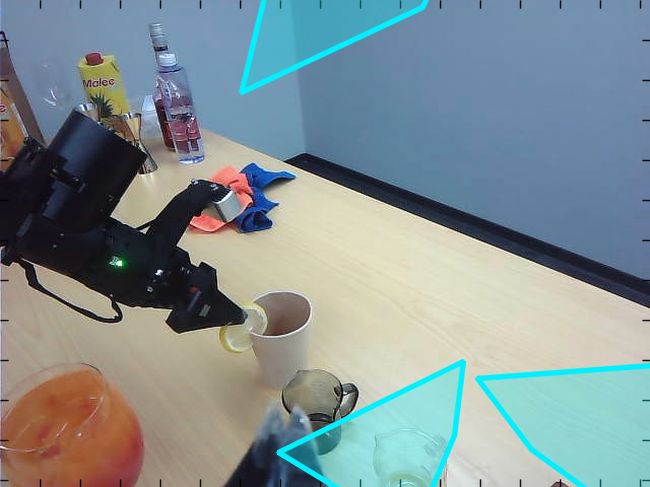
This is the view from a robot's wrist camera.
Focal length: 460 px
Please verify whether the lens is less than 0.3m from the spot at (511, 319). No
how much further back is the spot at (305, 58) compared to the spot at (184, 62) Looks like 0.37m.
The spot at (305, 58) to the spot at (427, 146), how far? Approximately 0.88m.
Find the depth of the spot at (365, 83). Its depth is about 2.26m.
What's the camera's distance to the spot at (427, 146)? Around 2.15m.
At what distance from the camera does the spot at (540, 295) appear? Somewhere near 0.63m.
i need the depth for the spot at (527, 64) Its depth is about 1.62m.
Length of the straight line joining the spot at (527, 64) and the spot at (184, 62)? Looks like 1.47m.
